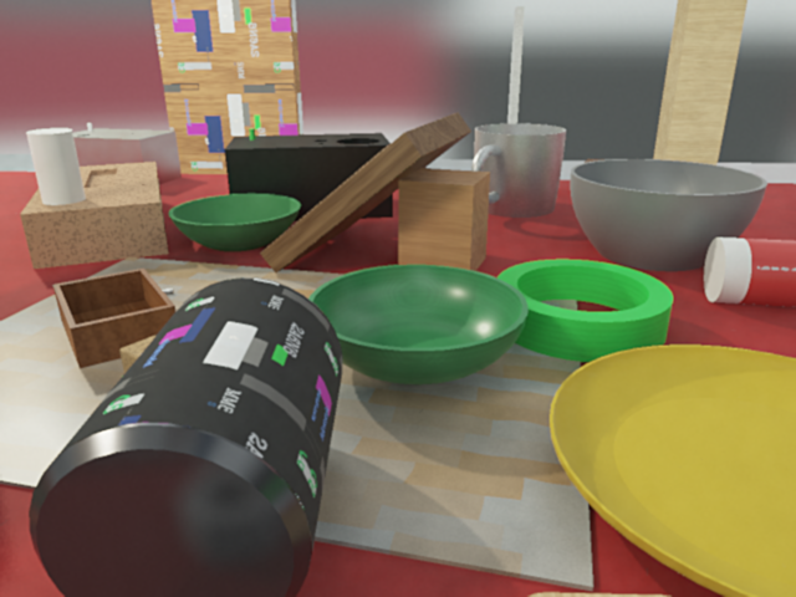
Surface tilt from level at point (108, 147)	90°
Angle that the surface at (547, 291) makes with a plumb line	0°
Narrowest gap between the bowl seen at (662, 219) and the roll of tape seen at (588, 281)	5.4 centimeters
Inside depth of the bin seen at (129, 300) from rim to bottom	2.1 centimeters
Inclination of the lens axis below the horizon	22°
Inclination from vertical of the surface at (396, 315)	54°
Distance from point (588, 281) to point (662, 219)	7.7 centimeters
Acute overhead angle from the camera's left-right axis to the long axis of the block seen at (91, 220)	69°
